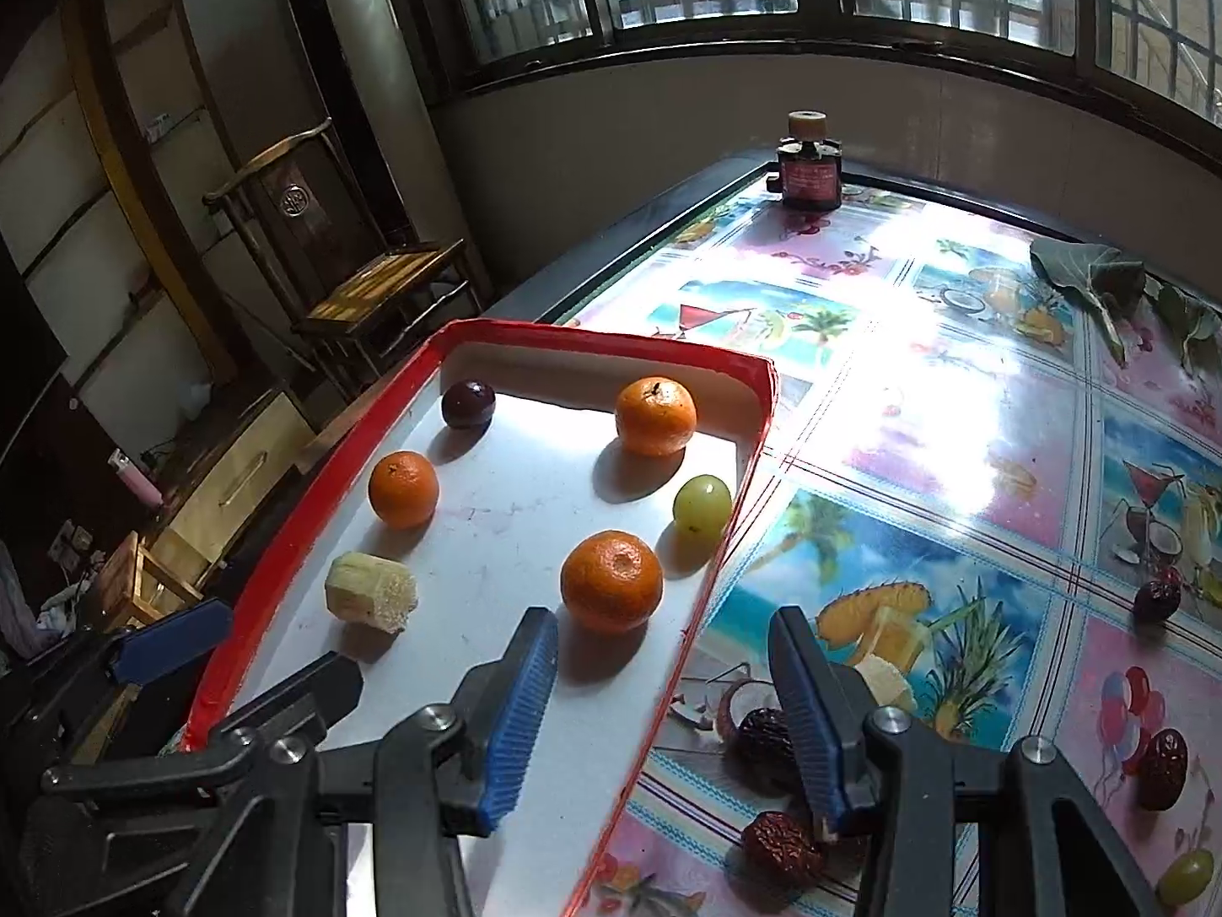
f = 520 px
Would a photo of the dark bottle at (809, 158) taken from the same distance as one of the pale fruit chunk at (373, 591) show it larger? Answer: Yes.
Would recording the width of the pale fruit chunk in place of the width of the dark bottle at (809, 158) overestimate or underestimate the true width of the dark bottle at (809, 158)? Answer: Underestimate.
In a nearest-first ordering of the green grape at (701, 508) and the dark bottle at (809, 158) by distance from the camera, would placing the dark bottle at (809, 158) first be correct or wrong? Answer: Wrong.
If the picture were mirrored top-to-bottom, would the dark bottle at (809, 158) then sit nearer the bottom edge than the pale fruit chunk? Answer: Yes.
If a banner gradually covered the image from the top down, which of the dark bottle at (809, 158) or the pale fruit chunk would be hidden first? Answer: The dark bottle.
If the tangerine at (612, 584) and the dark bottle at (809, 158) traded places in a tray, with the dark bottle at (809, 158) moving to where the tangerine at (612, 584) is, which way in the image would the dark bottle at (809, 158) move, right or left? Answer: Left.
